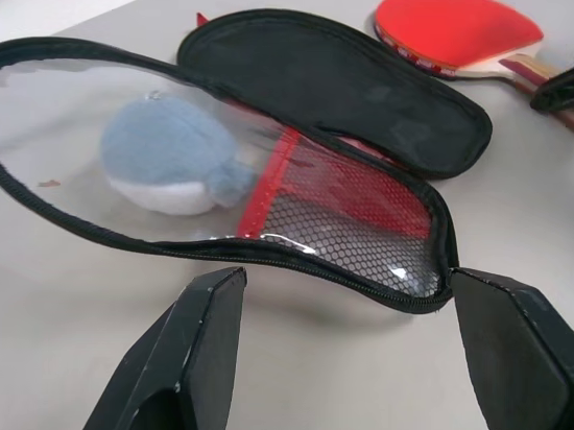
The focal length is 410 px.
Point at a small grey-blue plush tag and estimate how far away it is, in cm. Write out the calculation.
Position in the image: (169, 157)
Edges: (146, 208), (206, 112)
Size in pixels = sqrt((206 - 146)^2 + (208 - 112)^2) = 113 px
Physical size ≈ 6.4 cm
Depth = focal length * physical size / size in pixels = 410 * 6.4 / 113 = 23.2 cm
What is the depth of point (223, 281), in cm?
8.4
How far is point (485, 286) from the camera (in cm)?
8.5
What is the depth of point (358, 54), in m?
0.355
